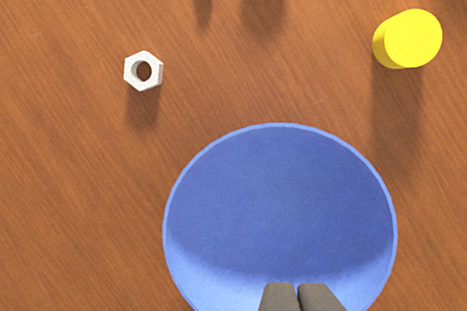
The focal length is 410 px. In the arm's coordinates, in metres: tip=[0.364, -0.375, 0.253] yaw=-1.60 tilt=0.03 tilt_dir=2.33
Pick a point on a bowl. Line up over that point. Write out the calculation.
Bowl: at (277, 222)
Spot straight below the gripper: (273, 141)
Error right in the image ~ 0.006 m
Error up in the image ~ -0.087 m
Image right, in the arm's axes = (cos(yaw), sin(yaw)) = (cos(-1.60), sin(-1.60)) = (-0.029, -1.000)
Image up, in the arm's axes = (-sin(yaw), cos(yaw)) = (1.000, -0.029)
Move = error right * image right + error up * image up = 0.006 * (-0.029, -1.000) + (-0.087) * (1.000, -0.029) = (-0.087, -0.003) m
Goal = tip + move = (0.364, -0.375) + (-0.087, -0.003) = (0.277, -0.378) m
Distance to move = sqrt((-0.087)**2 + (-0.003)**2) = 0.087 m
Lined up already (within 0.02 m)? 0.087 >= 0.02, so no
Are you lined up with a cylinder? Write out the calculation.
Cylinder: at (407, 39)
Spot straight below the gripper: (273, 141)
Error right in the image ~ 0.110 m
Error up in the image ~ 0.088 m
Image right, in the arm's axes = (cos(yaw), sin(yaw)) = (cos(-1.60), sin(-1.60)) = (-0.029, -1.000)
Image up, in the arm's axes = (-sin(yaw), cos(yaw)) = (1.000, -0.029)
Move = error right * image right + error up * image up = 0.110 * (-0.029, -1.000) + 0.088 * (1.000, -0.029) = (0.085, -0.113) m
Goal = tip + move = (0.364, -0.375) + (0.085, -0.113) = (0.449, -0.488) m
Distance to move = sqrt(0.085**2 + (-0.113)**2) = 0.141 m
Lined up (within 0.02 m)? 0.141 >= 0.02, so no
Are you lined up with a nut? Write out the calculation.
Nut: at (132, 70)
Spot straight below the gripper: (273, 141)
Error right in the image ~ -0.135 m
Error up in the image ~ 0.065 m
Image right, in the arm's axes = (cos(yaw), sin(yaw)) = (cos(-1.60), sin(-1.60)) = (-0.029, -1.000)
Image up, in the arm's axes = (-sin(yaw), cos(yaw)) = (1.000, -0.029)
Move = error right * image right + error up * image up = -0.135 * (-0.029, -1.000) + 0.065 * (1.000, -0.029) = (0.069, 0.133) m
Goal = tip + move = (0.364, -0.375) + (0.069, 0.133) = (0.433, -0.242) m
Distance to move = sqrt(0.069**2 + 0.133**2) = 0.150 m
Lined up (within 0.02 m)? 0.150 >= 0.02, so no
